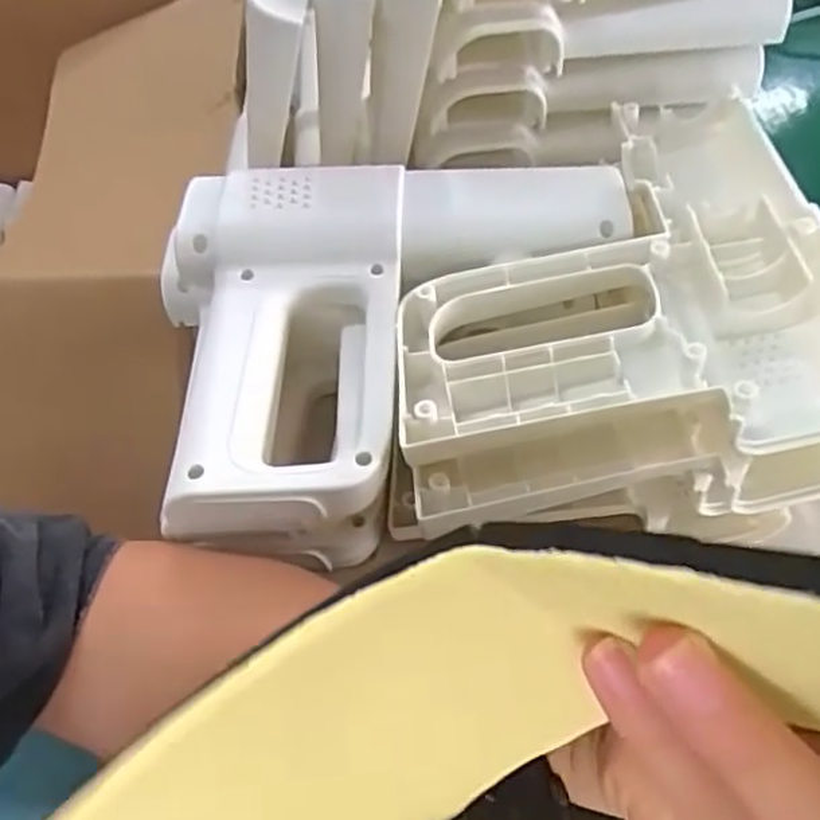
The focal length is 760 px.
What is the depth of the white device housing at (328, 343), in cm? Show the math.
Endpoints: (170, 232), (633, 232)
True size ≈ 20.8 cm
Size in the image = 633 - 170 = 463 px
Depth = focal length × true size / size in the image = 760 × 20.8 / 463 = 34.1 cm
